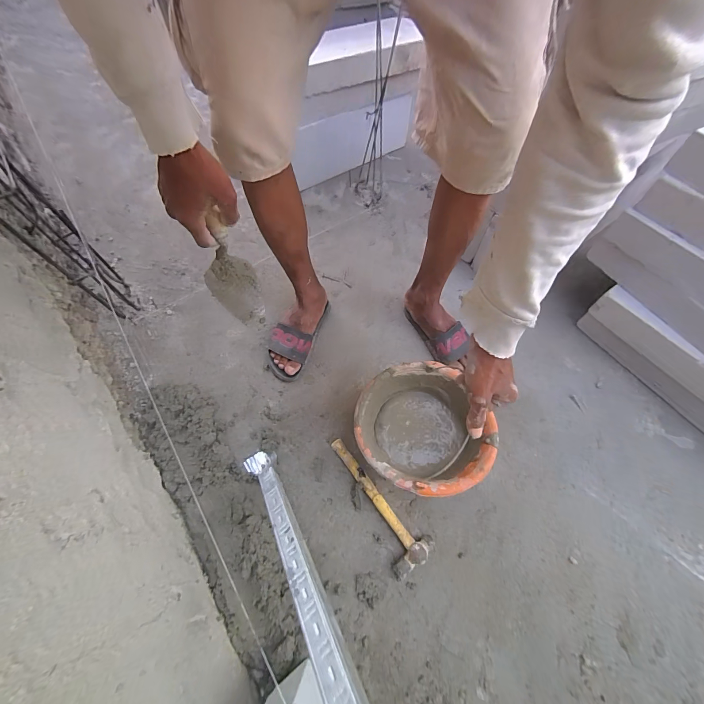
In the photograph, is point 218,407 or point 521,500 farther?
point 218,407

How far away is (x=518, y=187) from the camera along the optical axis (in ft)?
1.058

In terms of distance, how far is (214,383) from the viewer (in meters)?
0.830

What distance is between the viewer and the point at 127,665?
1.124 ft

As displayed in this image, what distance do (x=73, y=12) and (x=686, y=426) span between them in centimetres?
126.6

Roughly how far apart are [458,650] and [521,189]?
756mm

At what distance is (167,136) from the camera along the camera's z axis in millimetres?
374

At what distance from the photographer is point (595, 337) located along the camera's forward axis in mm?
883

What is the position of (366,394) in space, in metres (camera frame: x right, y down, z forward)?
(0.030, 0.085, 0.651)

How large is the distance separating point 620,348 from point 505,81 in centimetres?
73.3

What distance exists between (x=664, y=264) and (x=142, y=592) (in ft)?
3.750

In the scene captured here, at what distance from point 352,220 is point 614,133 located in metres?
0.964

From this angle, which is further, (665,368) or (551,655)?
(665,368)

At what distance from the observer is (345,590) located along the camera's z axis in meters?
0.627

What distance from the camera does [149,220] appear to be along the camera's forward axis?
1100 mm

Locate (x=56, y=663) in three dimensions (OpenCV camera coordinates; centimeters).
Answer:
(-25.0, 26.4, 27.6)

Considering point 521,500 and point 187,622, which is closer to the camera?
point 187,622

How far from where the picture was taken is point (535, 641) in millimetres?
603

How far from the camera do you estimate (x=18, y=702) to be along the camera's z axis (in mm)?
238

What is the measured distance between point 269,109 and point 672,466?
1098mm

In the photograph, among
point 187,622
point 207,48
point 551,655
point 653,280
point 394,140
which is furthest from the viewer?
point 394,140

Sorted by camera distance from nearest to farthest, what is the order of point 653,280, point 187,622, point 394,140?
point 187,622, point 653,280, point 394,140

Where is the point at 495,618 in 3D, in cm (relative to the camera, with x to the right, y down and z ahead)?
(27.4, 50.9, 62.0)
